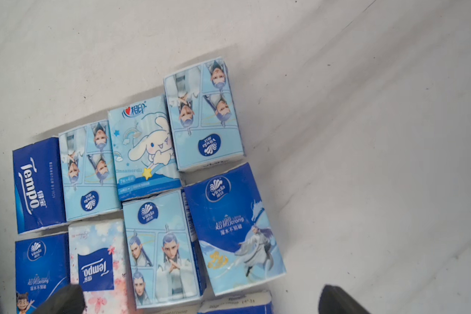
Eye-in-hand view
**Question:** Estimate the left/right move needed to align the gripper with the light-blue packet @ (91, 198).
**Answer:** Left 91 millimeters

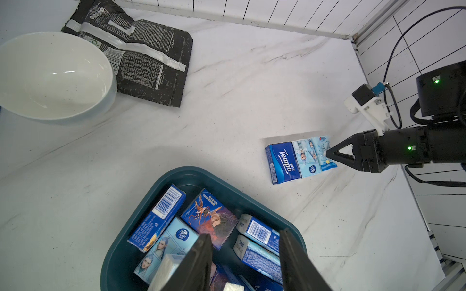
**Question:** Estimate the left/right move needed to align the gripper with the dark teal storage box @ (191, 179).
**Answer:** Left 76 millimeters

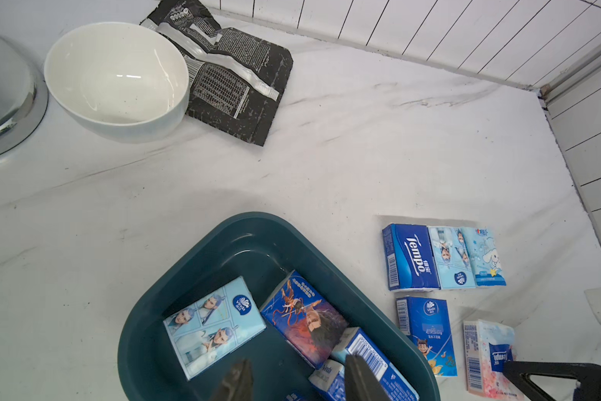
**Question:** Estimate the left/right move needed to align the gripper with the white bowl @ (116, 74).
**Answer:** Left 190 millimeters

